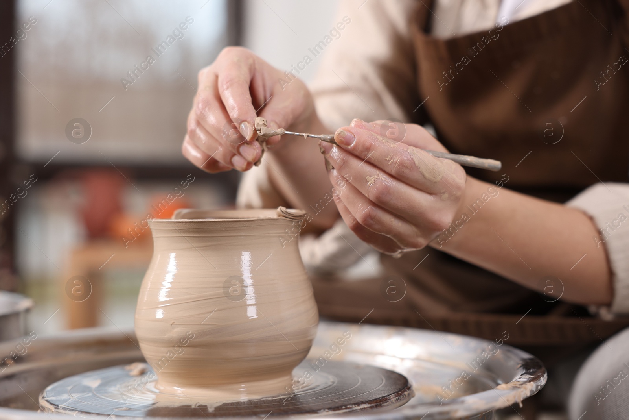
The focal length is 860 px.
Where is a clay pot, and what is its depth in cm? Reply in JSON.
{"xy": [226, 304], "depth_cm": 62.7}
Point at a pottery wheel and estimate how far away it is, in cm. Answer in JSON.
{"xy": [304, 400], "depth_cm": 61.0}
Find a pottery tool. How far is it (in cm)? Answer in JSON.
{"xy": [331, 139], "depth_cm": 63.6}
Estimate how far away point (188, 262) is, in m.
0.64
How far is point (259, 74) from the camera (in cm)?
73.9
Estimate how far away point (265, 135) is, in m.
0.68
